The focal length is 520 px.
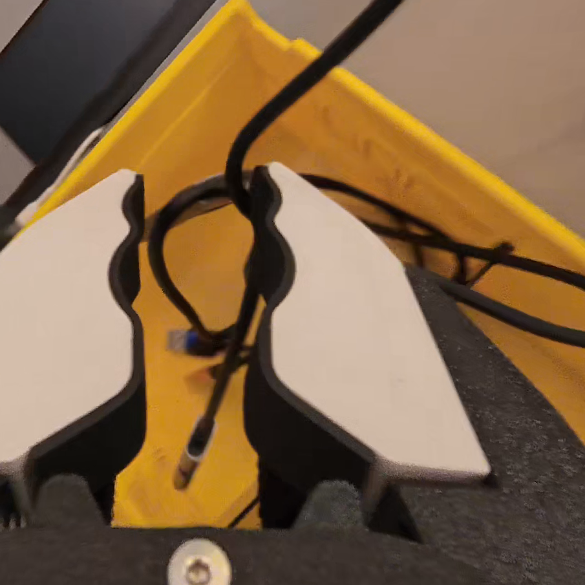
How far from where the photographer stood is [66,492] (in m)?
0.060

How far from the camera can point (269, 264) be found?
106 millimetres

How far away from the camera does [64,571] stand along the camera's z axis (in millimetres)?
51

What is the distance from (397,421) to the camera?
75mm

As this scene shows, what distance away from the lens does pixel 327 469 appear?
2.88 inches

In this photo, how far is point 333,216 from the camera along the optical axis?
0.109 meters

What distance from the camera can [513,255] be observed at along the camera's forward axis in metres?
0.202

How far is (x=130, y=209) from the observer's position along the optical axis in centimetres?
10.6
